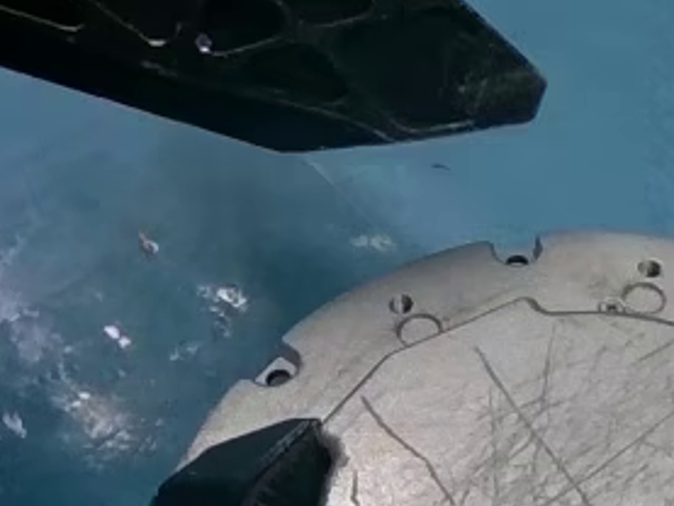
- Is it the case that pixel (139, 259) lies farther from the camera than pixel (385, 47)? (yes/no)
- Yes.
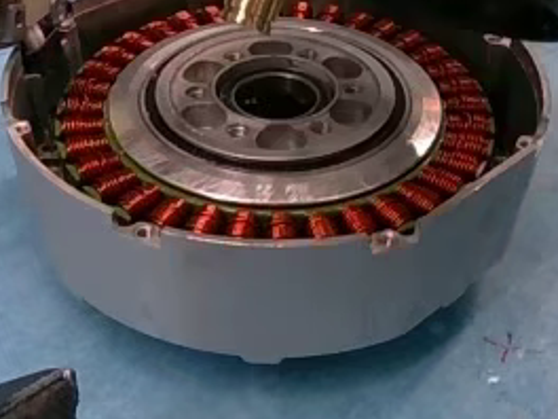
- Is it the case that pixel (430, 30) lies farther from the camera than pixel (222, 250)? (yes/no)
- Yes.
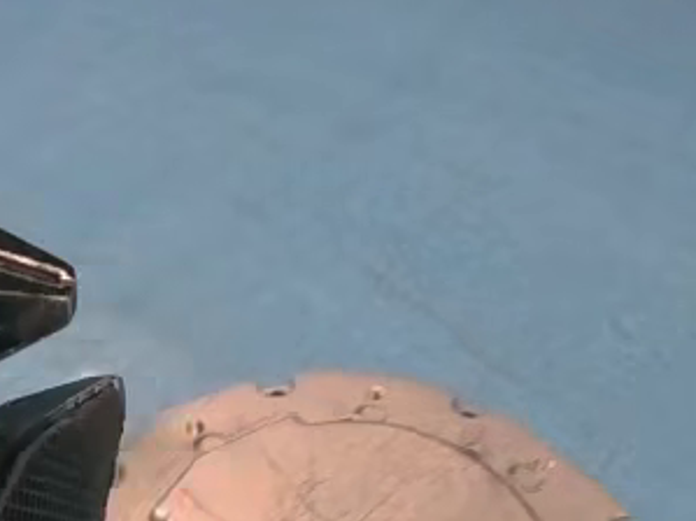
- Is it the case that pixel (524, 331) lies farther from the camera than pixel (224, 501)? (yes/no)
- Yes.
